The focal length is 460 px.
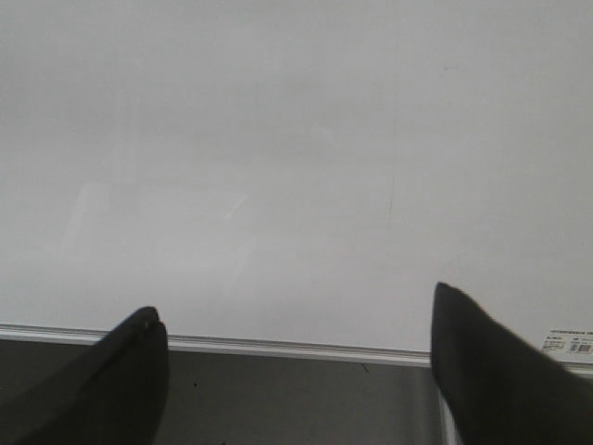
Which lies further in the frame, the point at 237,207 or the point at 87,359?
the point at 237,207

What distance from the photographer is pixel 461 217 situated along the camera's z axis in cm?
33.0

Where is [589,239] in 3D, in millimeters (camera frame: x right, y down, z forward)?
(216, 20, 337)

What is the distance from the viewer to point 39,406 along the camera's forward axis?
71mm

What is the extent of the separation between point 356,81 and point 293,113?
4.4 cm

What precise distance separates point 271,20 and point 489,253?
0.228 meters

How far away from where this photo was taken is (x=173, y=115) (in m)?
0.299

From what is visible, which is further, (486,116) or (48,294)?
(48,294)

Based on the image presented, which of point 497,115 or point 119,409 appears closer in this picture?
point 119,409

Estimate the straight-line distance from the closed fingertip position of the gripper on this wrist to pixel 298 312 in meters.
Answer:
0.271

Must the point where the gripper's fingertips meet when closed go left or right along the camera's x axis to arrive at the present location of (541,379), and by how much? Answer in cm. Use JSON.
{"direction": "right", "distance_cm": 3.8}

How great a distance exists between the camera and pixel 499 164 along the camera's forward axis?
12.15 inches

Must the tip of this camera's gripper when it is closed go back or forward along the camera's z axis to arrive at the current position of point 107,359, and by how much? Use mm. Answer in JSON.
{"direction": "back", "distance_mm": 30}

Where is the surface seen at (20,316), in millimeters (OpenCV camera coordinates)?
(-235, 90, 397)

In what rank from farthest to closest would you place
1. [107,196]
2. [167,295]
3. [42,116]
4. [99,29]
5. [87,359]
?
[167,295]
[107,196]
[42,116]
[99,29]
[87,359]

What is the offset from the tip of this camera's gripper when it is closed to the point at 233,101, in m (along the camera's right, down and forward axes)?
(-0.041, -0.103, 0.176)

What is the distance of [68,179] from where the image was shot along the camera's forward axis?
1.069 feet

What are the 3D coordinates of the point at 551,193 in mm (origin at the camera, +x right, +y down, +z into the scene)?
(178, -13, 319)

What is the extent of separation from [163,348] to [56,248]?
29.1cm

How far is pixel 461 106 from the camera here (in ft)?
0.949

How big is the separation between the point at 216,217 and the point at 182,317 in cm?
10.8

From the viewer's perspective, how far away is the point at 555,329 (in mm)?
383

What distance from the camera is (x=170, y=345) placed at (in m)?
0.398

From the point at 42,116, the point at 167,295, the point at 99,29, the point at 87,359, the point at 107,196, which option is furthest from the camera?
the point at 167,295

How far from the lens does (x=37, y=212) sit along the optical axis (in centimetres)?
34.1

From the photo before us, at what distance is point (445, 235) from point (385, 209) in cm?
5.0

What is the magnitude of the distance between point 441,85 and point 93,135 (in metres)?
0.229
